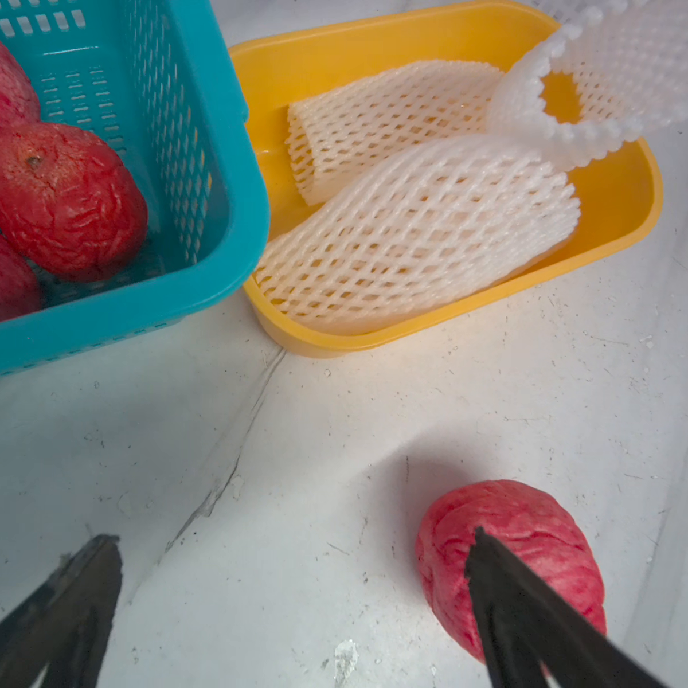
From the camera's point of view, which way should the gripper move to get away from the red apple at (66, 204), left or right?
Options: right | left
right
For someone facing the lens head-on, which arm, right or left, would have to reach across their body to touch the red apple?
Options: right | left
left
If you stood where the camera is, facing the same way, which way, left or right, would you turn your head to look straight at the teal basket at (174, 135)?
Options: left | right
left
